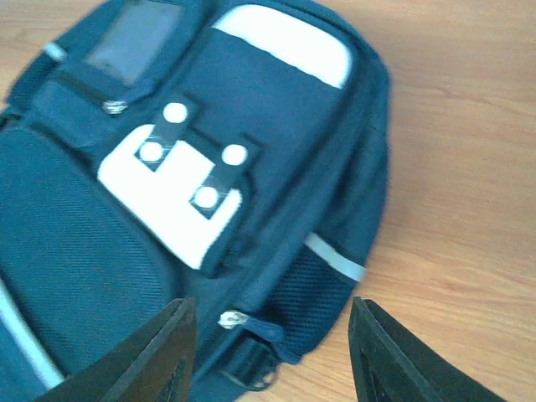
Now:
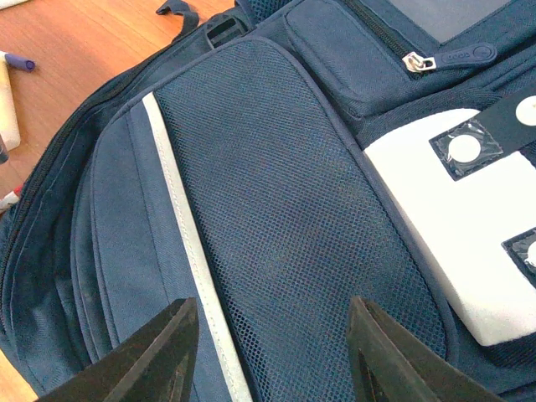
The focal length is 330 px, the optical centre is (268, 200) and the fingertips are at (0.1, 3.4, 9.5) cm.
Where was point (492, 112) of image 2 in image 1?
[160, 122]
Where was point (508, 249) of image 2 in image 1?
[190, 203]
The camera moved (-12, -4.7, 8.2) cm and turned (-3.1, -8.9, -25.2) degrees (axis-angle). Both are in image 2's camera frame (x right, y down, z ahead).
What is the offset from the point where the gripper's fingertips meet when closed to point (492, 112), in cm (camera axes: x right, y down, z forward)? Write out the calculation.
Same point in image 1: (160, 122)
Lens distortion: small
With the camera's turn undone = (160, 122) rotated by (3.1, 8.9, 25.2) degrees = (258, 79)
Shift in x = 258 − 492 = -234 px
Pixels from centre = 258 − 268 = -10 px
Depth = (focal length × move right − pixels from centre × move ahead) / shift = (330 × (-12) − (-10) × 8.2) / (-234) = (-3960 − (-82)) / (-234) = -3878 / (-234) = 16.6 cm
Right of the camera ≈ 11.4 cm
Down from the camera ≈ -4.5 cm
Offset = (right, down, depth) − fingertips = (11.4, -4.5, 16.6) − (0.1, 3.4, 9.5) = (11.3, -7.9, 7.1) cm
Between the fingers? no
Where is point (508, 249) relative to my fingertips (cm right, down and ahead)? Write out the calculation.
Same point in image 1: (190, 203)
Lens distortion: small
With the camera's turn undone = (190, 203) rotated by (3.1, 8.9, 25.2) degrees = (251, 164)
Shift in x = 251 − 508 = -257 px
Pixels from centre = 251 − 268 = -17 px
Depth = (focal length × move right − pixels from centre × move ahead) / shift = (330 × (-12) − (-17) × 8.2) / (-257) = (-3960 − (-139.4)) / (-257) = -3820.6 / (-257) = 14.9 cm
Right of the camera ≈ 11.0 cm
Down from the camera ≈ 2.3 cm
Offset = (right, down, depth) − fingertips = (11.0, 2.3, 14.9) − (0.1, 3.4, 9.5) = (10.9, -1.1, 5.4) cm
Between the fingers? no
